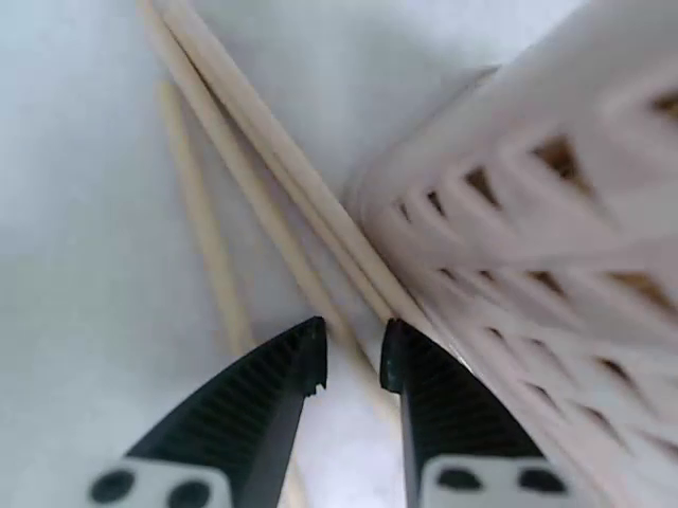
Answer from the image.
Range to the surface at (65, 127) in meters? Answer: 0.117
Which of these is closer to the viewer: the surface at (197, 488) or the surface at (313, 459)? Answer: surface at (197, 488)
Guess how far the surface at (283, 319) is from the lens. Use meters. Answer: 0.132
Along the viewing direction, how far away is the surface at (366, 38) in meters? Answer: 0.134
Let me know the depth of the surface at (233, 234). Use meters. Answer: 0.127
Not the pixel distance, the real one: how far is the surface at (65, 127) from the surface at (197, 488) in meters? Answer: 0.092
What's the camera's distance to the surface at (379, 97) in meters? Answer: 0.135
